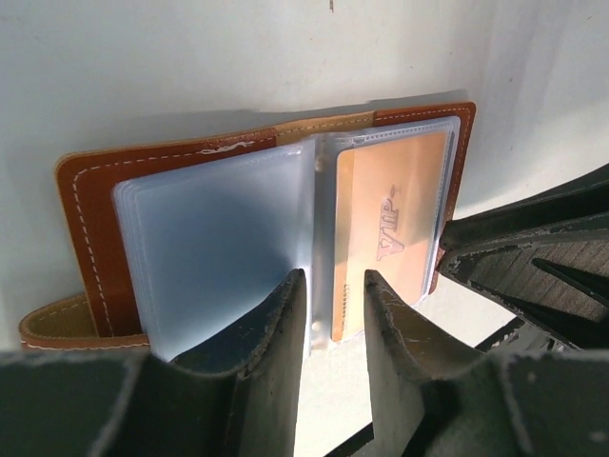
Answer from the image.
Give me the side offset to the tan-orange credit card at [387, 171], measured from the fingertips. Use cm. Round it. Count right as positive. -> 2
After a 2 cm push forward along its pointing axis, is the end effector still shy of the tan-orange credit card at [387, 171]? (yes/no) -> yes
